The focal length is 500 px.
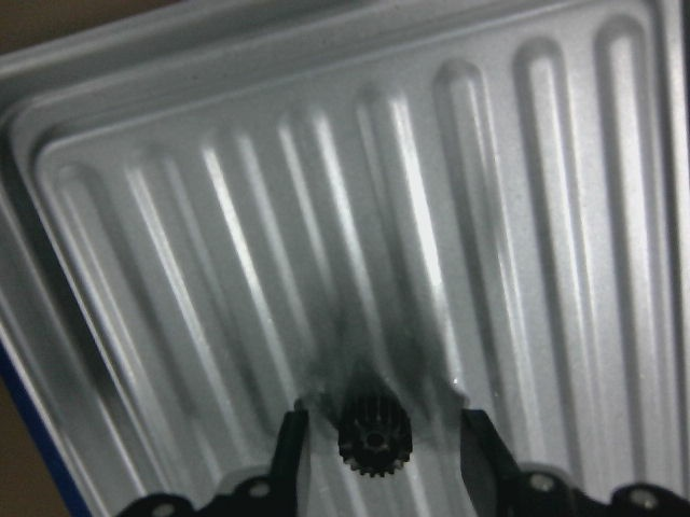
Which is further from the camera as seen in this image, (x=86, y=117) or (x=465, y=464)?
(x=465, y=464)

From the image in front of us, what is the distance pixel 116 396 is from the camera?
0.492ft

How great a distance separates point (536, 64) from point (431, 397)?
3.85 inches

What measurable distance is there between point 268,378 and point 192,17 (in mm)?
99

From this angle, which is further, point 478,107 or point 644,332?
point 644,332

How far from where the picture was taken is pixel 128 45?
0.12 meters

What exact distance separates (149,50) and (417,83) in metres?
0.07

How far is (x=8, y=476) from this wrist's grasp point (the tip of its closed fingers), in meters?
0.12

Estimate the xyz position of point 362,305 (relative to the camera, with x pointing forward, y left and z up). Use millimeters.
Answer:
(143, -4, -13)

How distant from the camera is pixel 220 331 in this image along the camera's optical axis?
0.14 metres

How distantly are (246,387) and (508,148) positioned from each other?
101 millimetres

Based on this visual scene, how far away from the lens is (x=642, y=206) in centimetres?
13.6

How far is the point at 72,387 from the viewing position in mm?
144

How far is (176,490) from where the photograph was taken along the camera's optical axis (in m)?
0.16

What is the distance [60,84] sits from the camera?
12.3 cm

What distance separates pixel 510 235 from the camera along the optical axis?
0.14 m

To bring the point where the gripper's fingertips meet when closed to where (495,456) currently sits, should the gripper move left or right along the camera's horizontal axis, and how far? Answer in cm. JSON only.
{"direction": "right", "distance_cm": 2.5}

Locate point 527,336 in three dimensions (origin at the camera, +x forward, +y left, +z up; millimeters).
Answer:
(147, -53, -23)

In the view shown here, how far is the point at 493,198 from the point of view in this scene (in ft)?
0.44

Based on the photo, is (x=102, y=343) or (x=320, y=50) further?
(x=102, y=343)

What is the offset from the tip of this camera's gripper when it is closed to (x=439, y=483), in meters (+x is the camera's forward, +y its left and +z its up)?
(0.002, -0.018, -0.015)

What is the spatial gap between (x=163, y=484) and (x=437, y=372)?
0.09 metres

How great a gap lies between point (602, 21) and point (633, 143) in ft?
0.10

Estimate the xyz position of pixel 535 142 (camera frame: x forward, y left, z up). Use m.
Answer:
(0.130, -0.049, 0.030)
